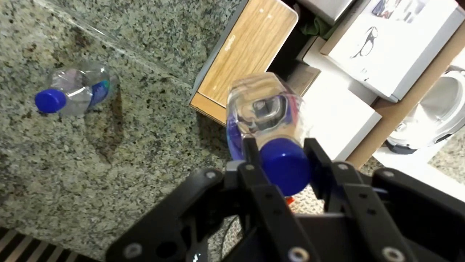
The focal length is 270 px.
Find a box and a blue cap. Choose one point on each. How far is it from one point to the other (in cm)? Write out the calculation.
Box: at (389, 37), depth ≈ 42.9 cm
Blue cap: at (51, 97), depth ≈ 34.1 cm
Difference in the image plane ≈ 49.7 cm
Depth difference = 42.9 − 34.1 = 8.8 cm
Straight-line distance = √(difference in the image plane² + depth difference²) = √(49.7² + 8.8²) = 50.5 cm
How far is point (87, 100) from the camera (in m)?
0.394
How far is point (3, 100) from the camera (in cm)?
50.3
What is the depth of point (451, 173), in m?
0.798
